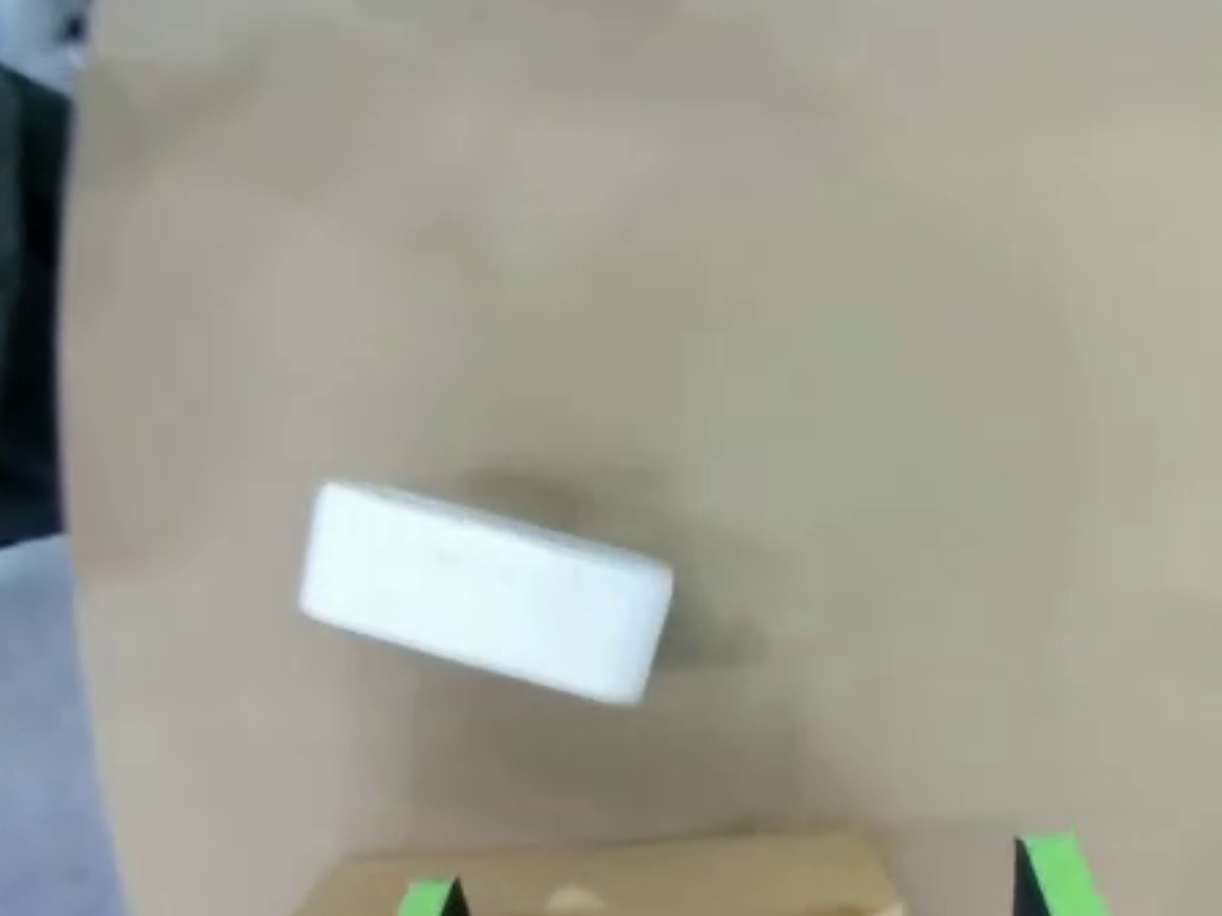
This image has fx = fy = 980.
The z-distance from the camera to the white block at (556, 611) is 34.3cm.
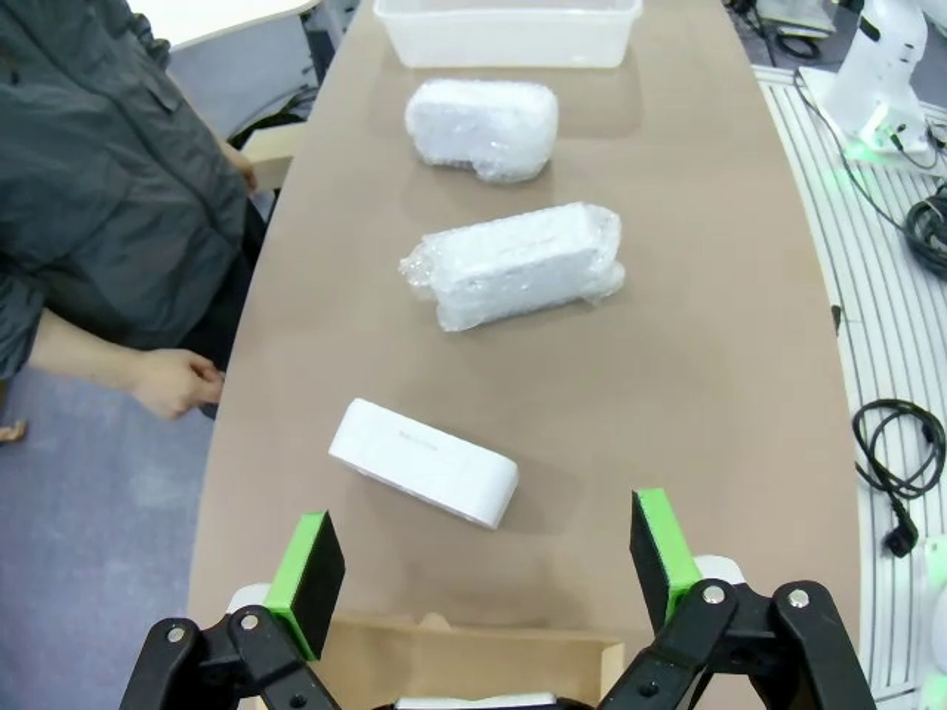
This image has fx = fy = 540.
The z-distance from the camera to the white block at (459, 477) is 36.3cm.
